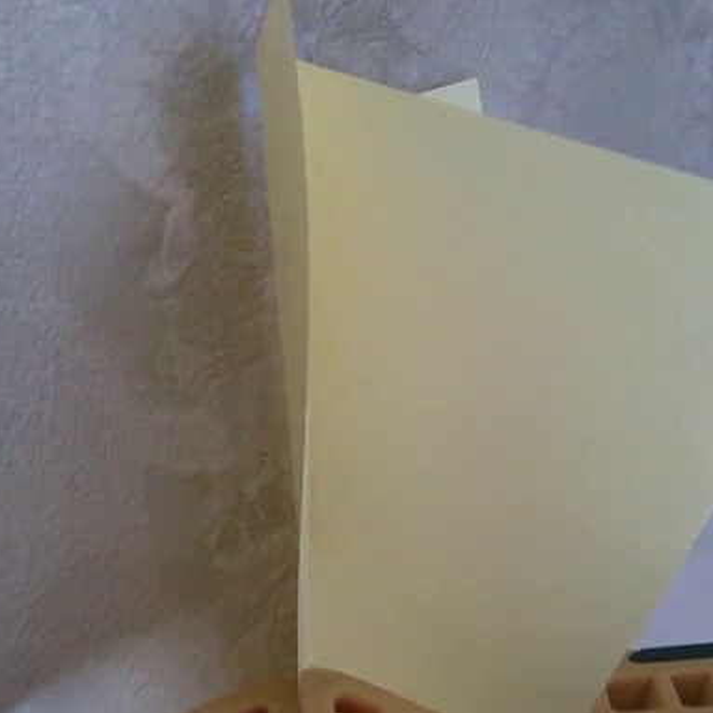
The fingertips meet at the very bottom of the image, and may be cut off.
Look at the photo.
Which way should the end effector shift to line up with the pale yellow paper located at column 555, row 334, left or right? right
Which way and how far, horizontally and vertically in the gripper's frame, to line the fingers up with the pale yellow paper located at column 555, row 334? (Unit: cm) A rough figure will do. right 4 cm; up 4 cm
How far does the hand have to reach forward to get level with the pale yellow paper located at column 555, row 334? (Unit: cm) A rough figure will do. 4 cm
